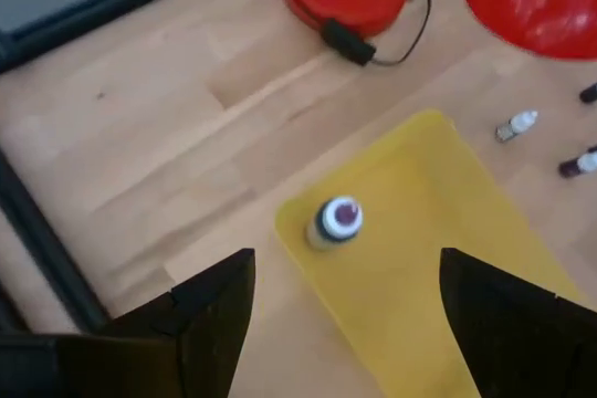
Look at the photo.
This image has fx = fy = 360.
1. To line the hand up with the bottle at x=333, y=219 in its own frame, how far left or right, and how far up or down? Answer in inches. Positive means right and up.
[0.4, -1.7]
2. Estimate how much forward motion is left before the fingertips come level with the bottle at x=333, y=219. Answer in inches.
5.5
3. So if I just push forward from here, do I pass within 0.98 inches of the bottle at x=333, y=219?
nope
